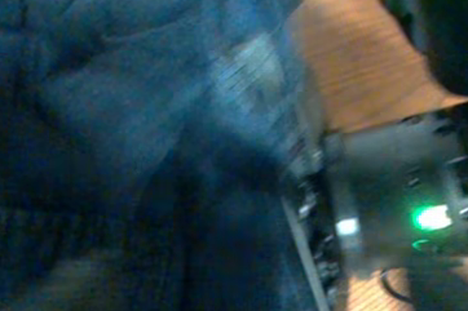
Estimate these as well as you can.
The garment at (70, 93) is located 155 mm from the end effector's fingertips.
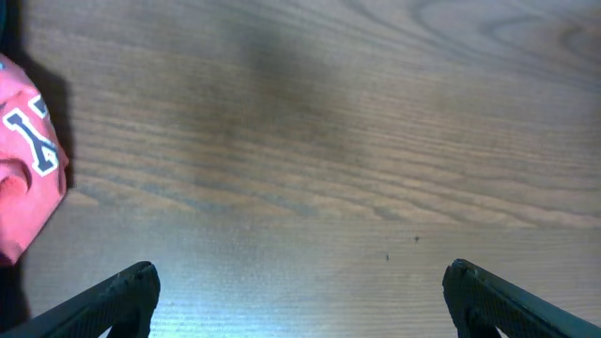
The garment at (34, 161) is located 218 mm from the end effector's fingertips.
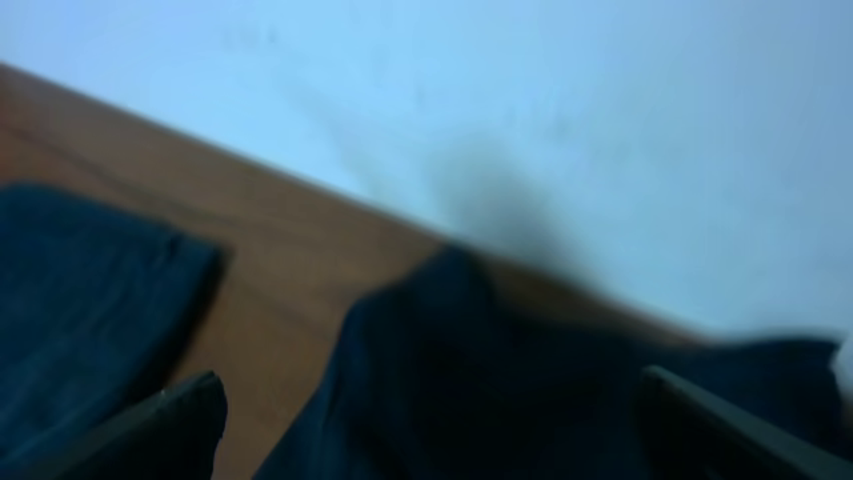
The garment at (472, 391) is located 234 mm from the end effector's fingertips.
